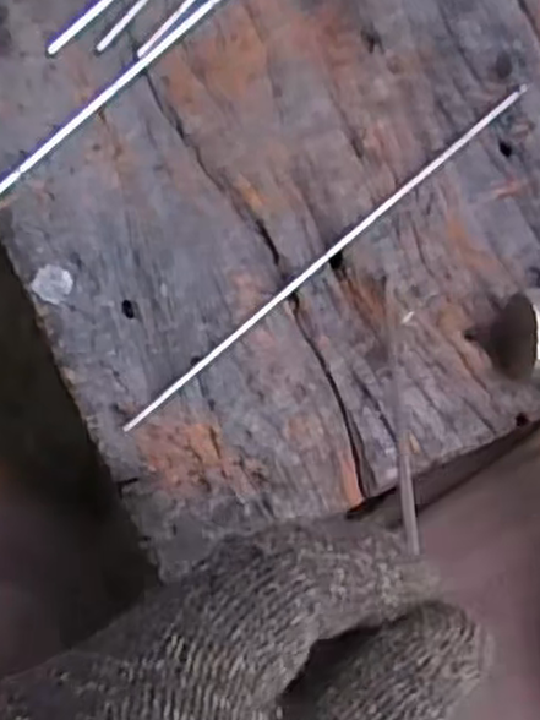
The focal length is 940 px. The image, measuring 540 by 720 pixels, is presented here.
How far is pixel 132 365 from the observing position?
39.0cm

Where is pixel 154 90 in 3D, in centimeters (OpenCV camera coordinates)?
(-4.9, -11.3, 41.4)

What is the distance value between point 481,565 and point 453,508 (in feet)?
0.11

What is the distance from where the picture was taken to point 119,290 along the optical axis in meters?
0.40

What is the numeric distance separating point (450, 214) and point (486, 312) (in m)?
0.04

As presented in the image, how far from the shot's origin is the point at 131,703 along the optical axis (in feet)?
0.52

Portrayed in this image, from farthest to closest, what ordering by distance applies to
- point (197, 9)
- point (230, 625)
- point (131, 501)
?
point (197, 9), point (131, 501), point (230, 625)

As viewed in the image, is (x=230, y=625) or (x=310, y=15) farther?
(x=310, y=15)

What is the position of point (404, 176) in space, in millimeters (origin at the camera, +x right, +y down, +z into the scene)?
(57, -76, 417)

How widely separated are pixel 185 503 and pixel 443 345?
0.13m

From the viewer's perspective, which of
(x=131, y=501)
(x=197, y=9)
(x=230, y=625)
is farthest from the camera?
(x=197, y=9)

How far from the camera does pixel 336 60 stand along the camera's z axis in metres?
0.42

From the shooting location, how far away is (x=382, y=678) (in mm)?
184

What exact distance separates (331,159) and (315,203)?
0.02 meters

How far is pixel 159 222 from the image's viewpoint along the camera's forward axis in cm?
40.5

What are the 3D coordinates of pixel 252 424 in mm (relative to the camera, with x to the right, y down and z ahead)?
(-7, 27, 388)

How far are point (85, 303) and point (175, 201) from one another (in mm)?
58

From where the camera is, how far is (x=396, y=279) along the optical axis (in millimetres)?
408

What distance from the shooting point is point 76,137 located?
0.41m

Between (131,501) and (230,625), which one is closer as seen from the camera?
(230,625)

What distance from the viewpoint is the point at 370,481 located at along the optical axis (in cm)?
39.3

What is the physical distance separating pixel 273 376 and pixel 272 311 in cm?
2.7

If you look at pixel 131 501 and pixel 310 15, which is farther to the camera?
pixel 310 15
